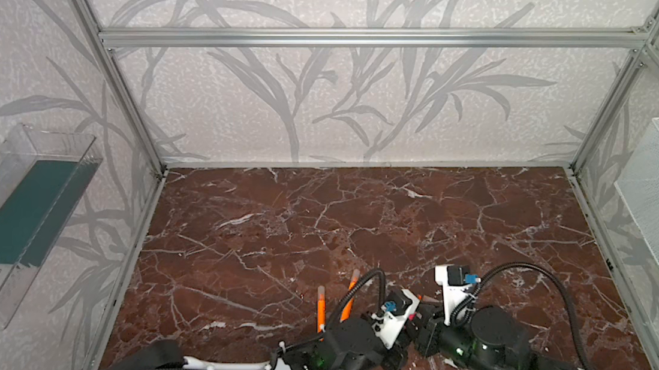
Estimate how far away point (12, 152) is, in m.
0.74
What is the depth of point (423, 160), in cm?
128.3
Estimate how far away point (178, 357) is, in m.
0.48
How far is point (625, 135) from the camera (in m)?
1.09
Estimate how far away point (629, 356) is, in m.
0.90
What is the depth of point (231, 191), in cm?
118.6
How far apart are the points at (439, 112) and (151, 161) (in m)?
0.80
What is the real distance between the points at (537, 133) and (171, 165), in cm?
102.8
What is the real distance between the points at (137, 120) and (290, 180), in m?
0.41
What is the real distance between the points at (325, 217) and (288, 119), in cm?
28.1
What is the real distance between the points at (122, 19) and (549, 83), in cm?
99.9
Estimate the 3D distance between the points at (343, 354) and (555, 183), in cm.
87.7
